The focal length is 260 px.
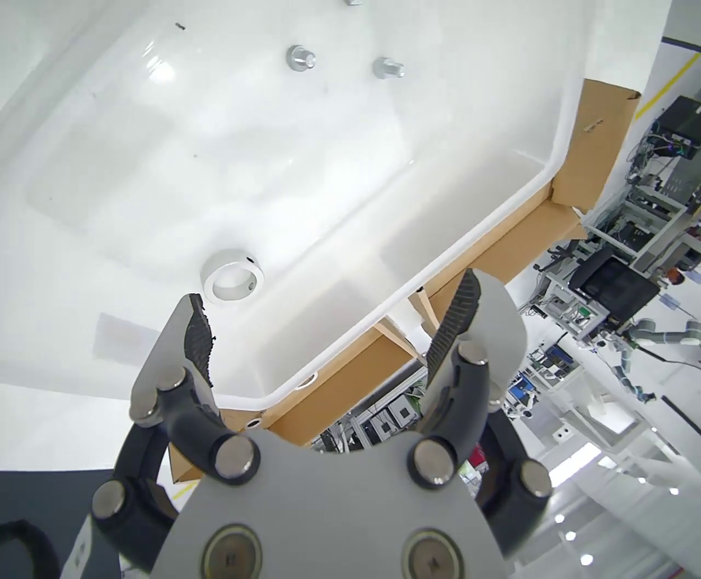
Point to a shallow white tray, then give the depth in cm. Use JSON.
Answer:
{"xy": [328, 163], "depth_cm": 20.4}

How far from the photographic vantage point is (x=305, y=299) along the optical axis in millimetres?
299

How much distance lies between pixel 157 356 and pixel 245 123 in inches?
5.58

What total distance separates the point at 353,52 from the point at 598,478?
7305 millimetres

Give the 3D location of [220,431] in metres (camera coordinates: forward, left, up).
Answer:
(0.066, 0.029, -0.038)

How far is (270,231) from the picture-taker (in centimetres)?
22.0

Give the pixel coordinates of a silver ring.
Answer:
[233,273]

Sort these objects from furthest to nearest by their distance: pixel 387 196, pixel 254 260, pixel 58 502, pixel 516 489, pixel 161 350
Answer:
pixel 58 502 > pixel 387 196 > pixel 254 260 > pixel 161 350 > pixel 516 489

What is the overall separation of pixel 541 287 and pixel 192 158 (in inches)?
182.82

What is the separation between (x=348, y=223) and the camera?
255 millimetres

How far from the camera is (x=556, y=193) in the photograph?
0.411 metres

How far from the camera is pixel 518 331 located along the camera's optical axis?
85 mm

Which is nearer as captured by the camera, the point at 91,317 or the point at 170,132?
the point at 170,132

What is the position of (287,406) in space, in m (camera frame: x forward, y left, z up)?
(0.470, 0.088, -0.226)

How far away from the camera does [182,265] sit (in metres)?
0.203

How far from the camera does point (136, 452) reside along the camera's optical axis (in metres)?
0.072

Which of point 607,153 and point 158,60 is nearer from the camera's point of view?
point 158,60

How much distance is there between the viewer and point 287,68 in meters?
0.151
